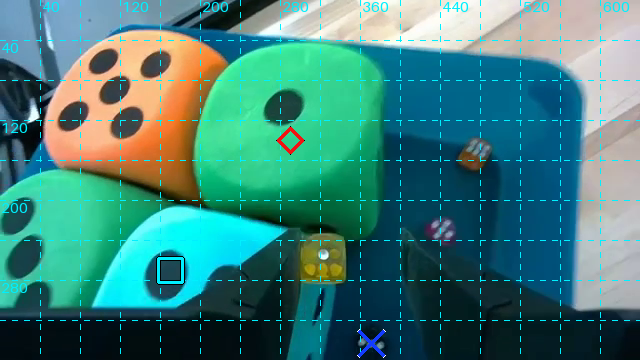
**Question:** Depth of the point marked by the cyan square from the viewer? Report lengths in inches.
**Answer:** about 4.6 in

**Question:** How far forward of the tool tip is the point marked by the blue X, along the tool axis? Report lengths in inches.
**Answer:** about 1.3 in

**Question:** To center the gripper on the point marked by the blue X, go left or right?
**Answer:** right

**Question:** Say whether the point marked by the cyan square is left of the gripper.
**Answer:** yes

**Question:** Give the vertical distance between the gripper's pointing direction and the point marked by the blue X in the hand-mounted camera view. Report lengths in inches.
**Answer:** 3.2 in down

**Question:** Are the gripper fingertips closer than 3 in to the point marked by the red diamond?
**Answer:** yes

